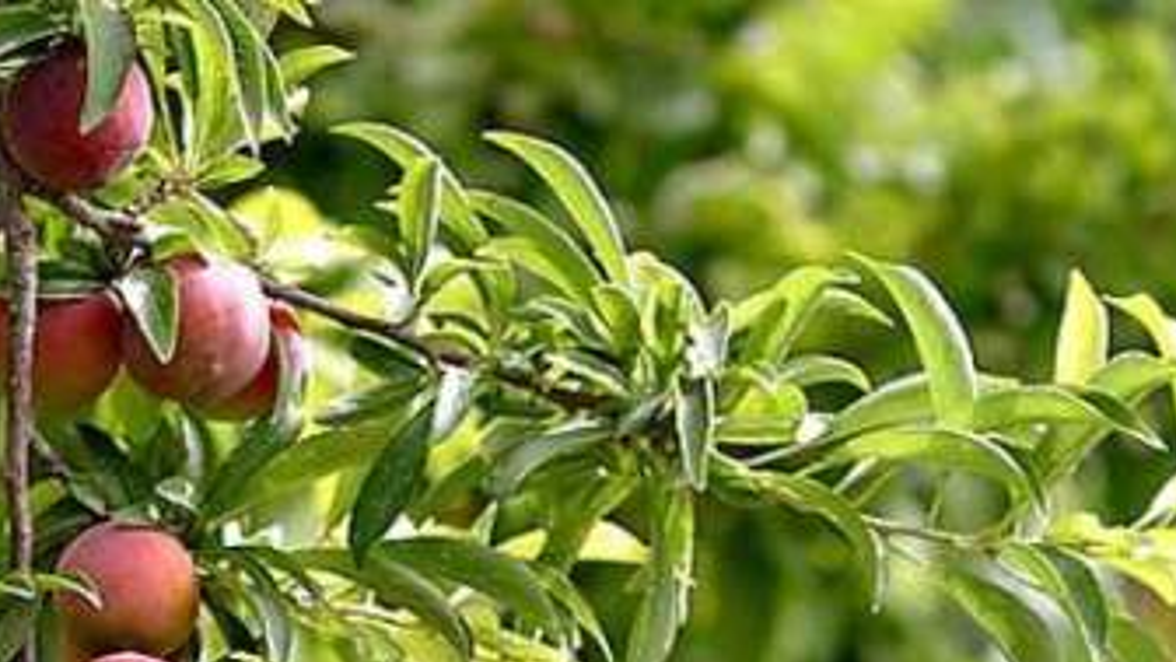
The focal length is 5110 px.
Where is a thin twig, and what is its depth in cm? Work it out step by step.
Pixel: (334, 313)
Opposite edges: (40, 194), (600, 411)
Size in the image = sqrt((600 - 40)**2 + (411 - 194)**2) = 601 px
Actual size ~ 18.5 cm
Depth = focal length * actual size / size in the image = 5110 * 18.5 / 601 = 157.3 cm
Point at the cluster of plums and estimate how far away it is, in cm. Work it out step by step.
Pixel: (99, 323)
Opposite edges: (19, 78), (222, 418)
Size in the image = sqrt((222 - 19)**2 + (418 - 78)**2) = 396 px
Actual size ~ 12.2 cm
Depth = focal length * actual size / size in the image = 5110 * 12.2 / 396 = 157.4 cm
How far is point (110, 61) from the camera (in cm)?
147.9
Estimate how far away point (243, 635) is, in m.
1.633
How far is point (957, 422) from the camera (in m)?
1.602
